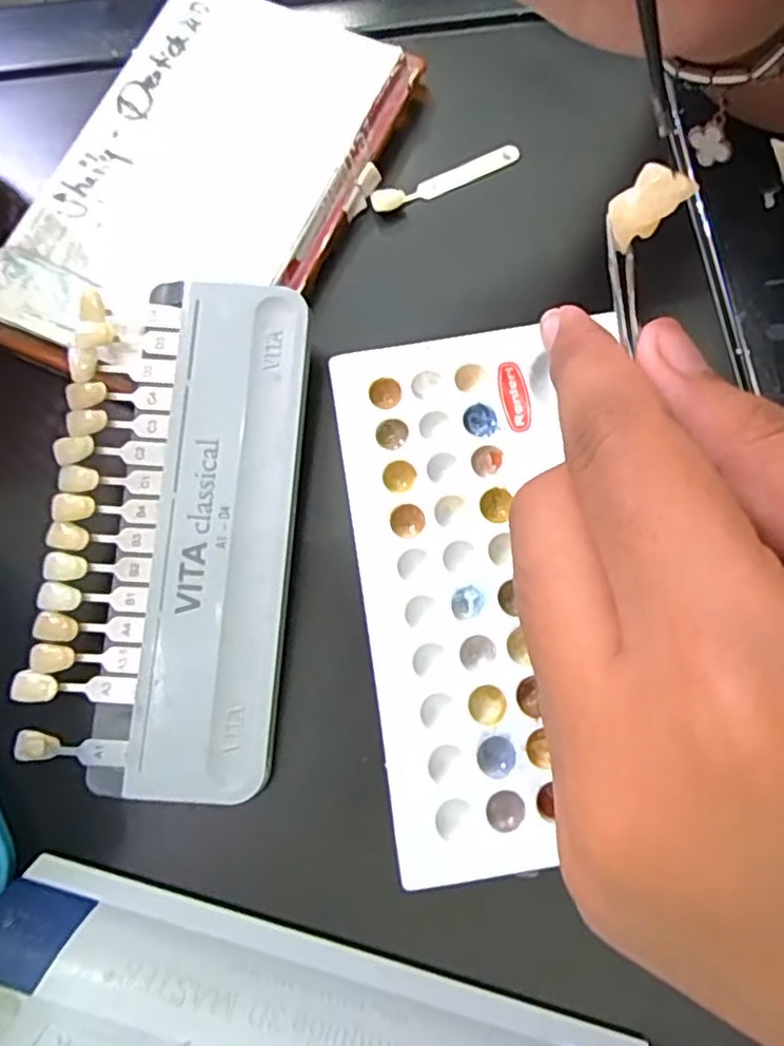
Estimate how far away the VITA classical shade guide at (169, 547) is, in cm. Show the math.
Endpoints: (189, 284), (140, 800)
Actual size: about 14.5 cm
Size in the image = sqrt((189 - 140)^2 + (800 - 284)^2) = 518 px
Focal length: about 670 px
Distance from the camera = focal length * actual size / size in the image = 670 * 14.5 / 518 = 18.8 cm
